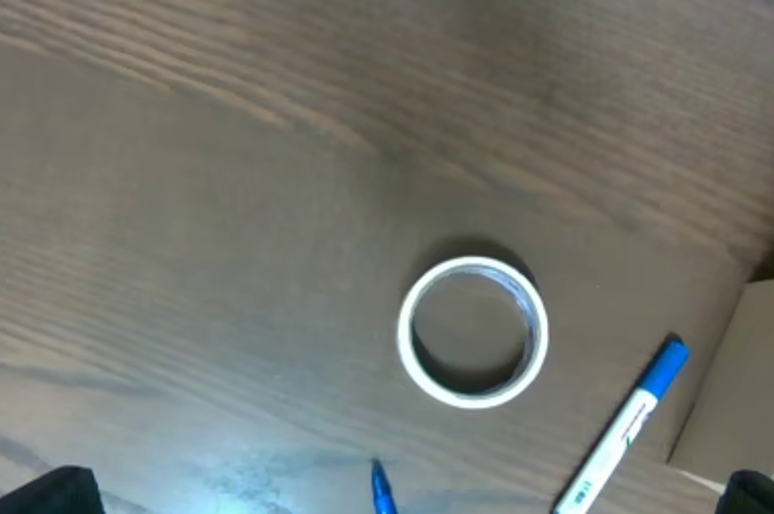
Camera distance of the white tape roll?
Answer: 40.1 cm
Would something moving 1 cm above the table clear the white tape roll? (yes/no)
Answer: no
